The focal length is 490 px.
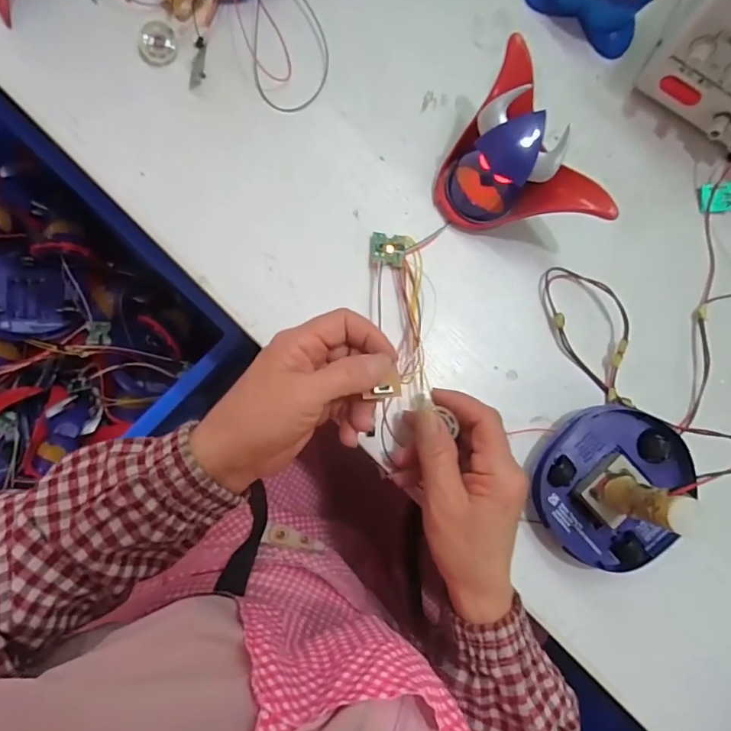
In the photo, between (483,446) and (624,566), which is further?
(624,566)

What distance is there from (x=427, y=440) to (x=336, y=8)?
0.334 m

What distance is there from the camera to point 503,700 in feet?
0.941

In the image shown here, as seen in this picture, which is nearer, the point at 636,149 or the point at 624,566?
the point at 624,566

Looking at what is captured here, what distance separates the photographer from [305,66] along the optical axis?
369mm

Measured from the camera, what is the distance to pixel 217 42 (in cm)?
36.5

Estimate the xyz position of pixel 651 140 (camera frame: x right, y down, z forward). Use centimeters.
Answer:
(23.3, -18.3, 39.5)

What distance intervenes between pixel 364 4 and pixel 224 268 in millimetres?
235

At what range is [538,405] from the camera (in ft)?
1.197

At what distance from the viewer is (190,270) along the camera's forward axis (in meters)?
0.348

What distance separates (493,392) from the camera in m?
0.362

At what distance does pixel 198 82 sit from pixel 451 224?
0.701 ft

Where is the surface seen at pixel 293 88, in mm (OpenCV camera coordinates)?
(-53, -207, 367)

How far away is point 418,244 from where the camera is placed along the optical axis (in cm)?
36.6

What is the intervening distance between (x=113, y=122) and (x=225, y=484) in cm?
27.3

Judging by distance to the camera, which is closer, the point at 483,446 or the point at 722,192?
the point at 483,446

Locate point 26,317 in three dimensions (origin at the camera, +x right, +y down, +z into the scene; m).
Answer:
(-0.363, -0.052, 0.529)

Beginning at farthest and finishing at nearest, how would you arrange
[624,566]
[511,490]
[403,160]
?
[403,160] → [624,566] → [511,490]

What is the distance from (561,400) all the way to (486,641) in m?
0.174

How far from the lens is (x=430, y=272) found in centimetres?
36.7

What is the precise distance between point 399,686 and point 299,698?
1.80 inches

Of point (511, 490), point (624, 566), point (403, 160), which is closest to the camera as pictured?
point (511, 490)

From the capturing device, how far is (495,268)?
0.373m
